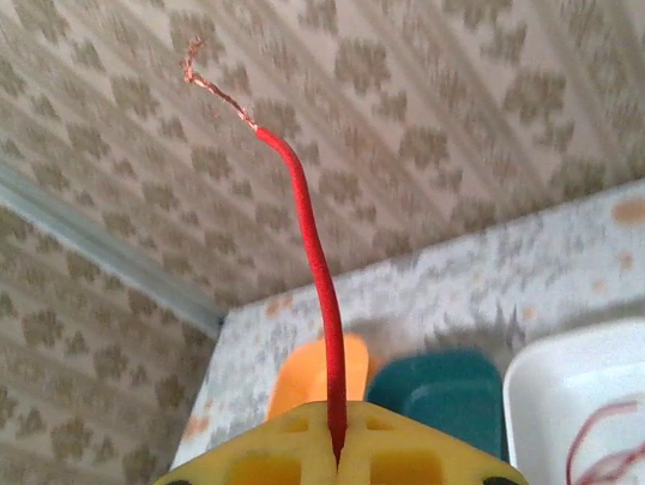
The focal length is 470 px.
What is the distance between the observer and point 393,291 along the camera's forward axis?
0.71 m

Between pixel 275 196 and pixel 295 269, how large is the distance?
0.19 metres

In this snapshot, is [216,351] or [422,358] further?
[216,351]

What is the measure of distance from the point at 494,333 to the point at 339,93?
0.34m

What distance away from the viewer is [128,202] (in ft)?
2.67

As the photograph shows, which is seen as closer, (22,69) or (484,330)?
(484,330)

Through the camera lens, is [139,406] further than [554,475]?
Yes

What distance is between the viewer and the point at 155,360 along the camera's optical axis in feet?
3.09

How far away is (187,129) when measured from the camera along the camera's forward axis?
65.6 centimetres

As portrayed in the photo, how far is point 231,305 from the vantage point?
3.374 ft

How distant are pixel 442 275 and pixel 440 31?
0.33 m

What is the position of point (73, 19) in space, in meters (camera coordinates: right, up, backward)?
(-0.296, 0.265, -0.560)

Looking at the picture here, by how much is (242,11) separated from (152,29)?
118 millimetres

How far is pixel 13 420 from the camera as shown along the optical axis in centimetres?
73.6

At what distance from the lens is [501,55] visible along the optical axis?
1.590ft

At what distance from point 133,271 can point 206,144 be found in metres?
0.40

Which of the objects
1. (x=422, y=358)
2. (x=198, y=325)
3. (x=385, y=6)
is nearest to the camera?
(x=385, y=6)

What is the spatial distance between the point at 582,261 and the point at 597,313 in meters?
0.07

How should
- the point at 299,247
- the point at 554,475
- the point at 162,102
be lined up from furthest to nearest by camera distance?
1. the point at 299,247
2. the point at 162,102
3. the point at 554,475

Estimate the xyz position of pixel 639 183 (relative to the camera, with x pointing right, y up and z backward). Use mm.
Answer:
(374, 70, -541)

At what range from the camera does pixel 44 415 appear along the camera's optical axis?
0.77m

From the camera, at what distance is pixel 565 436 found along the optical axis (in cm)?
43.3

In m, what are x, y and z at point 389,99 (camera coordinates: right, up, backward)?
(0.079, 0.169, -0.554)
